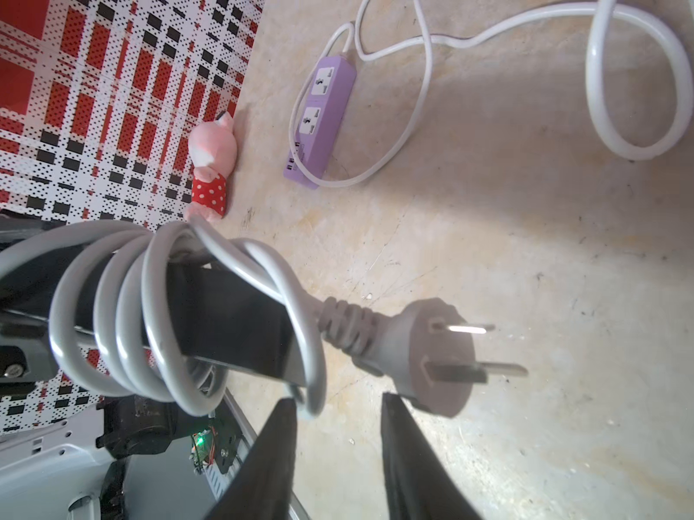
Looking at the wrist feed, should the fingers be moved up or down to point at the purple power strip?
Up, in its own frame.

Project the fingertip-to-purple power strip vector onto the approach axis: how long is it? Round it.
Close to 36 cm.

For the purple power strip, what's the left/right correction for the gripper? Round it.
Something like 1 cm left.

